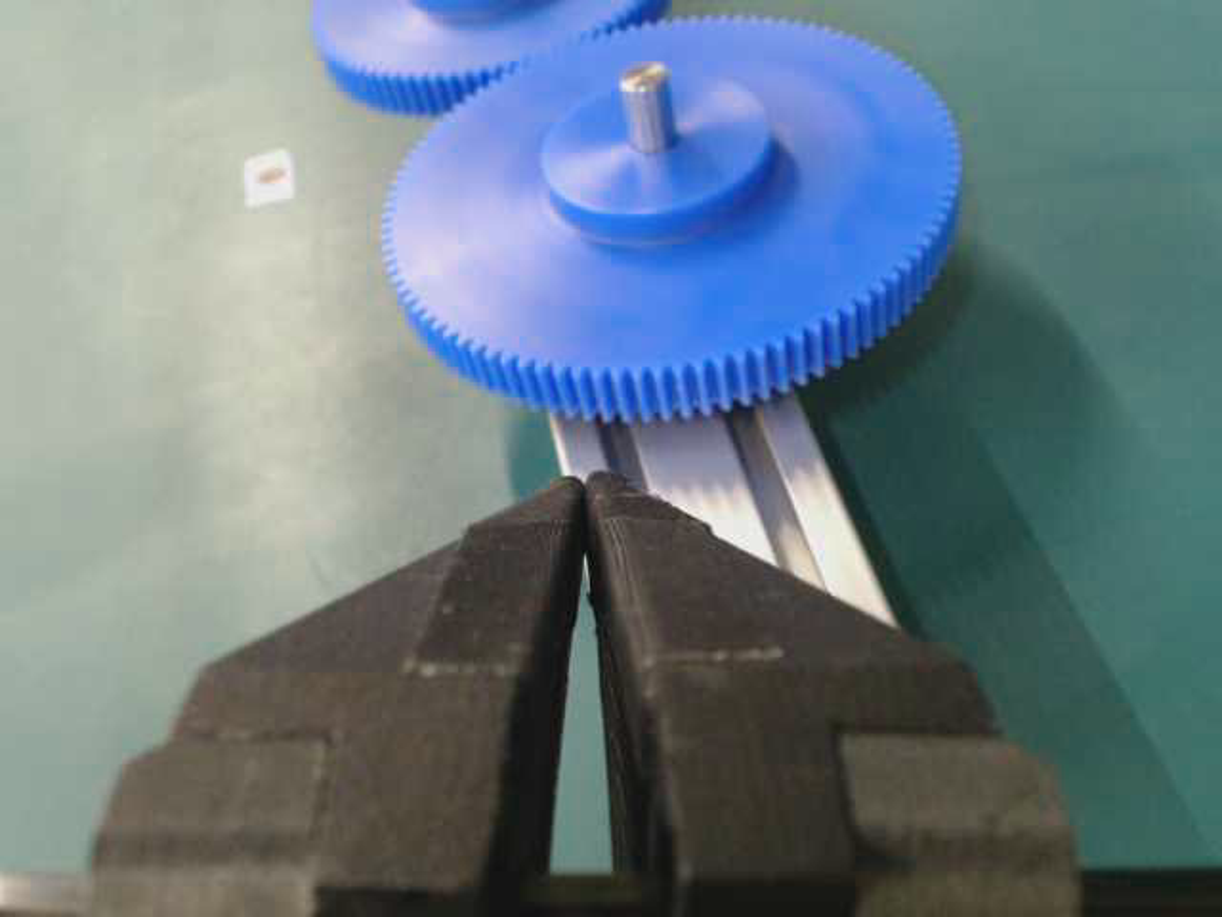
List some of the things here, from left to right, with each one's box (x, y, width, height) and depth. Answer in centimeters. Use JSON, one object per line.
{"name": "blue plastic gear", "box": [382, 19, 578, 401], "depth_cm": 30.6}
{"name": "silver aluminum rail", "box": [552, 394, 343, 233], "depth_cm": 30.9}

